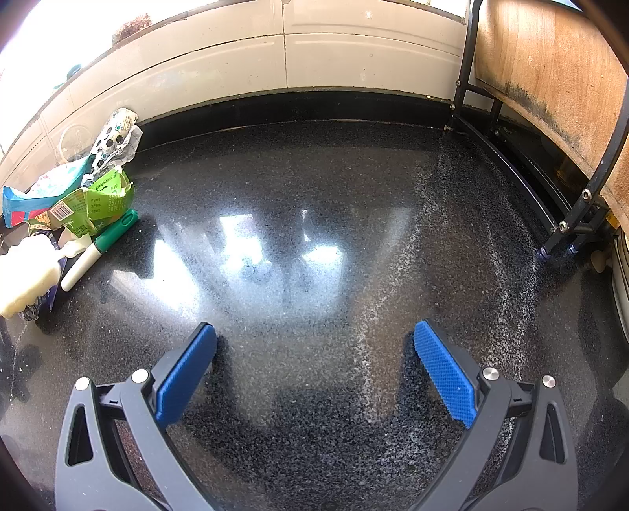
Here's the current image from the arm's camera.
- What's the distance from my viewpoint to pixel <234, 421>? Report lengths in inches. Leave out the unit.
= 3.6
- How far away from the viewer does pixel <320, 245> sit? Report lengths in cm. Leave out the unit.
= 15.0
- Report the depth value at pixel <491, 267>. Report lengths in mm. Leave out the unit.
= 140
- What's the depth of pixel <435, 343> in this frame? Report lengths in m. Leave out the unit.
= 0.089
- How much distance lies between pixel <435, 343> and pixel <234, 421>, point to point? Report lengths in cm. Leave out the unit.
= 9.9
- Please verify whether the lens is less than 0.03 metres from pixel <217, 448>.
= no
